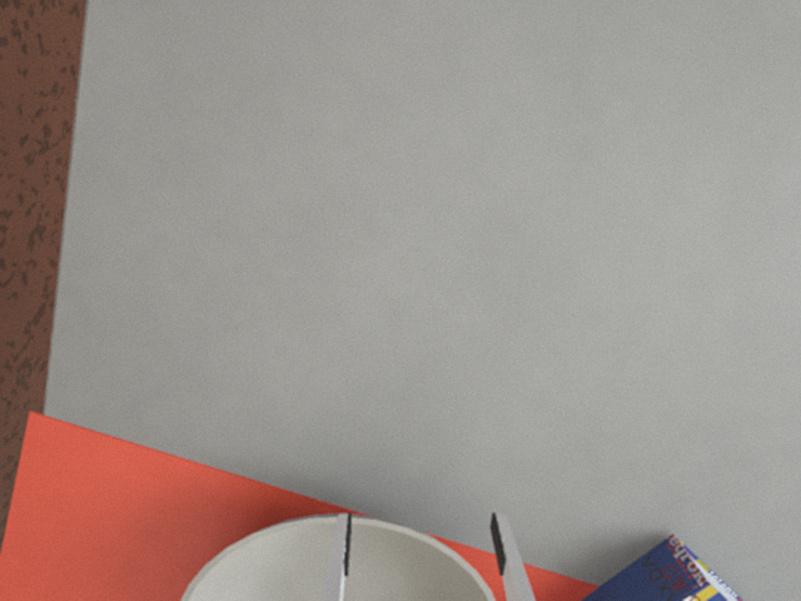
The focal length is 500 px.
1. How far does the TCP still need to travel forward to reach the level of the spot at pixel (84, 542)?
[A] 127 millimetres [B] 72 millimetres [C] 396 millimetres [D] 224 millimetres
[B]
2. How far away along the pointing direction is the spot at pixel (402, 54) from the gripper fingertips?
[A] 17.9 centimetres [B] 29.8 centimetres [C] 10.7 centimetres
[C]
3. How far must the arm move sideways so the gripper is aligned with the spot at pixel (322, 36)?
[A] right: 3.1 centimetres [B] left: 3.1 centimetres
[B]
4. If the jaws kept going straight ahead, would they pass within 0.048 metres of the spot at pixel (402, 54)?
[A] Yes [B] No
[B]
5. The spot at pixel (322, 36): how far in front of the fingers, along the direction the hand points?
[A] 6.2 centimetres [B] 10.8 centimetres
[B]
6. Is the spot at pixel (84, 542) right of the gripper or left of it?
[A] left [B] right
[A]
